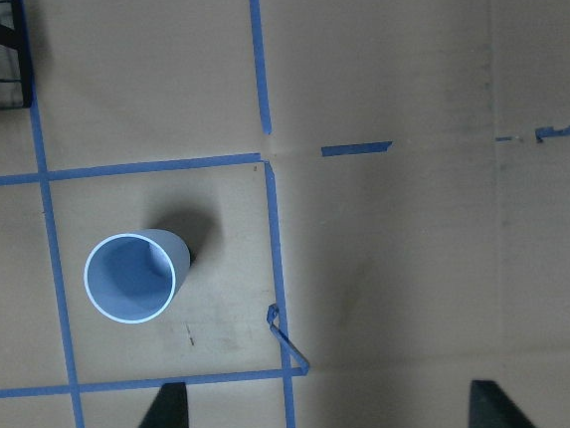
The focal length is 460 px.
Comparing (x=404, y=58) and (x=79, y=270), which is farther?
(x=79, y=270)

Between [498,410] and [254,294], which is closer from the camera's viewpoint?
[498,410]

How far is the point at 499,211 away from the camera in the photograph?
48.1 centimetres

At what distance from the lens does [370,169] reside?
0.481 metres

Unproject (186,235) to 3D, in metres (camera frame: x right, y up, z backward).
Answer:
(-0.106, -0.023, -0.498)

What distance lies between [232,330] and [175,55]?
11.73 inches

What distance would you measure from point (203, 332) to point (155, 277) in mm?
81

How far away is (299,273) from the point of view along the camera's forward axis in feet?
1.631

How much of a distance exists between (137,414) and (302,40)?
447 millimetres

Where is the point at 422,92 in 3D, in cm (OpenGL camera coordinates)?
(14.1, 12.5, -47.0)

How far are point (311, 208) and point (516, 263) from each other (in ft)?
0.746

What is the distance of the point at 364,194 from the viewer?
48.4cm

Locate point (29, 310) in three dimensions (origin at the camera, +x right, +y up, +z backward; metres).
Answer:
(-0.282, -0.106, -0.513)

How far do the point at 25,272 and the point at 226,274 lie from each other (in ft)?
0.721

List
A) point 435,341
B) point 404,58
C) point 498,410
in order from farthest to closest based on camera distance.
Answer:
1. point 435,341
2. point 404,58
3. point 498,410

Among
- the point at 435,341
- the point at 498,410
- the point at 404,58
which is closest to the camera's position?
the point at 498,410

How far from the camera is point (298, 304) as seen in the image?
0.501 metres

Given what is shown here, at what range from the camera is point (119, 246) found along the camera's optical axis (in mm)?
445

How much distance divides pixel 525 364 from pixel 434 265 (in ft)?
0.505

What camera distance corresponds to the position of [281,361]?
20.07 inches

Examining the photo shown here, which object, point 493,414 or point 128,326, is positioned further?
point 128,326

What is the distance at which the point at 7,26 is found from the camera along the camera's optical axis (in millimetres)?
473

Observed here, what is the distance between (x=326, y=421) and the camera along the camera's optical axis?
516 mm
